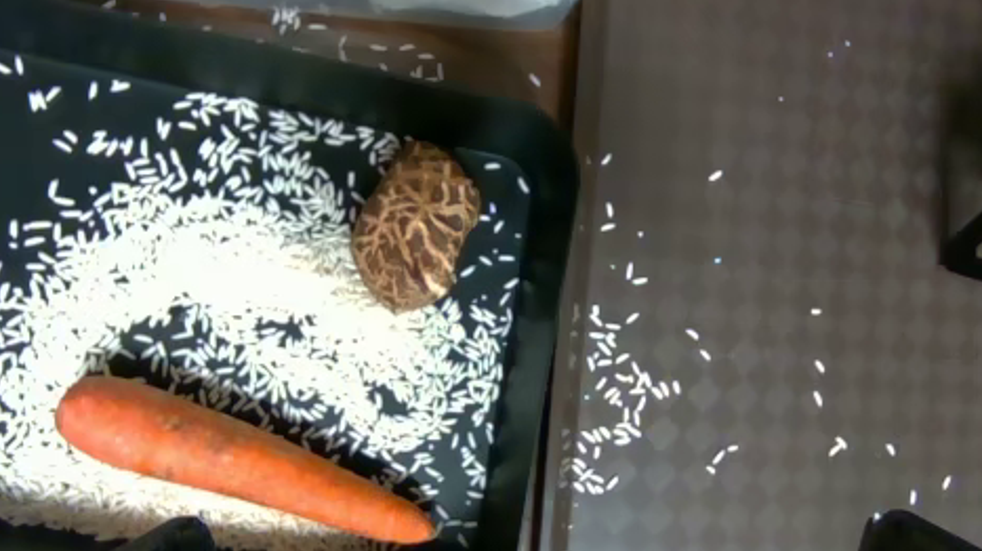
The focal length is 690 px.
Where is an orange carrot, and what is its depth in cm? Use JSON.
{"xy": [127, 423], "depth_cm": 22.8}
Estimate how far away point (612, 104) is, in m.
0.291
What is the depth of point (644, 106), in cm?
29.4
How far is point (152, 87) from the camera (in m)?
0.257
